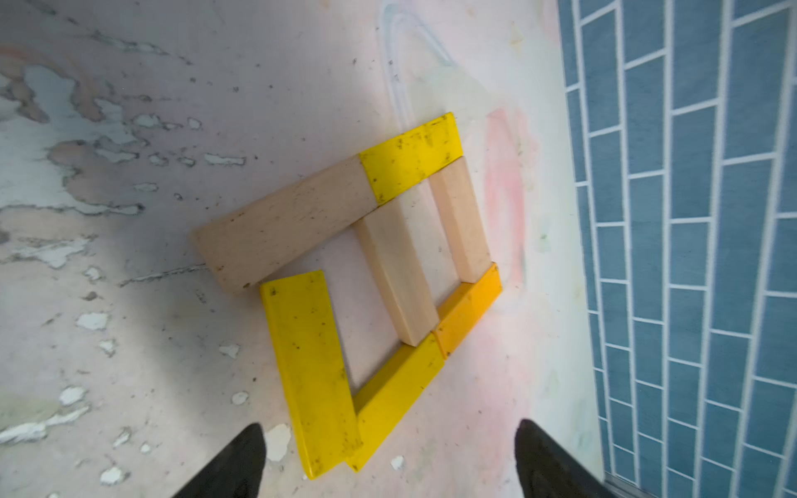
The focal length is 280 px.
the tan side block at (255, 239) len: 8.8 centimeters
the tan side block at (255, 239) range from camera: 12.7 centimeters
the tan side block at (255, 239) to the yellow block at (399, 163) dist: 9.5 centimeters
